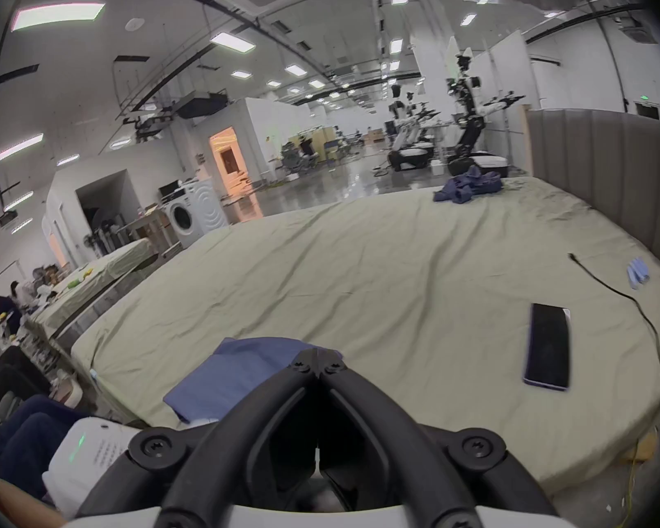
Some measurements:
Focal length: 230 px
> What's the z-distance of the surface at (396, 397) from the camera? Round it.
26 cm.
> How far away from the viewer does the surface at (414, 258) sit? Round it.
54 cm.
> Need the farther of the surface at (142, 419) and the surface at (171, 118) from the camera.
The surface at (171, 118).
> From the camera's point of view, which is nearer: the surface at (295, 146) or the surface at (498, 310)?
The surface at (498, 310).
